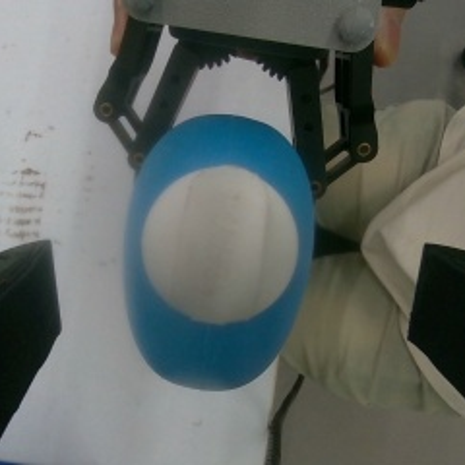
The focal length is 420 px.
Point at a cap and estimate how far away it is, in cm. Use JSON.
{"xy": [219, 243], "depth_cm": 9.1}
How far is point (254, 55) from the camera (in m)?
0.144
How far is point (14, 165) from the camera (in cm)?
37.4
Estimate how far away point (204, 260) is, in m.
0.092
